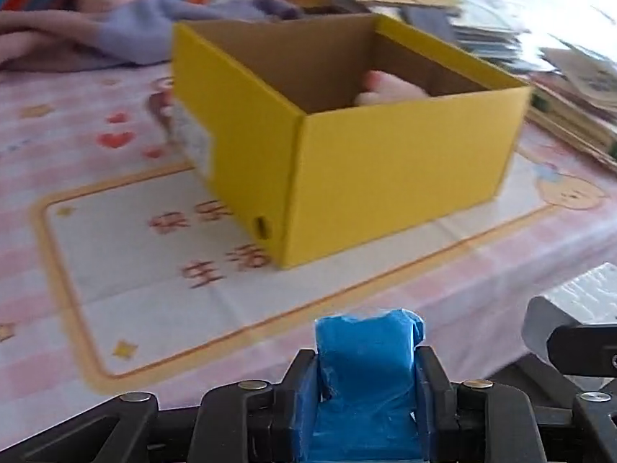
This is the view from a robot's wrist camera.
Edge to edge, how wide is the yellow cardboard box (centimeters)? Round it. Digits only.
29
